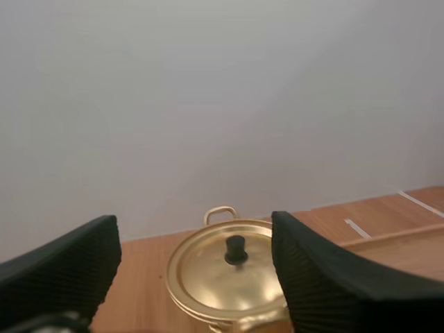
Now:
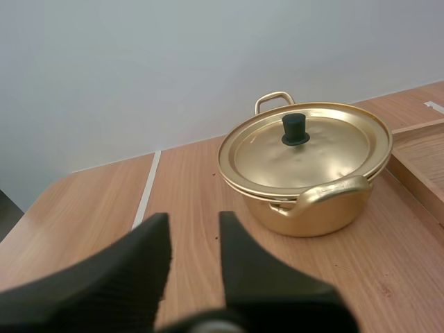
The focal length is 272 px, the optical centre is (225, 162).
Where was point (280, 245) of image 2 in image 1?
out of view
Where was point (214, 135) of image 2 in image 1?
[165, 232]
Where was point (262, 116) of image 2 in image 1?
[210, 228]
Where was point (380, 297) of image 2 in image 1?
out of view
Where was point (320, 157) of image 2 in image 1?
[255, 278]
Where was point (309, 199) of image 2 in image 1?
[241, 327]
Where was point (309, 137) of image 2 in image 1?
[248, 257]
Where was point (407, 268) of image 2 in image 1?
out of view
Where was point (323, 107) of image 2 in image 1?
[262, 226]
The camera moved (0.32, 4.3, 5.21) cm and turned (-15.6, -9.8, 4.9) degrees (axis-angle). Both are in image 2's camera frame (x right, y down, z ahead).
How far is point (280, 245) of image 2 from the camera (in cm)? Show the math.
In image 1: out of view, so can't triangulate
Estimated depth ~ 26.6 cm
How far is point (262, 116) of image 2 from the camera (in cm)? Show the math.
In image 1: (210, 228)
Lens distortion: small
Corrected for the turn = (210, 228) rotated by (15.6, 9.8, -4.9) degrees = (259, 152)
Parallax in y = 152 - 116 = 36 px
Pixels from centre = 152 - 162 = -10 px
Depth = (focal length * move down - pixels from centre * move ahead) / parallax = (272 * 4.3 - (-10) * 5.21) / 36 = (1169.6 - (-52.1)) / 36 = 1221.7 / 36 = 33.9 cm
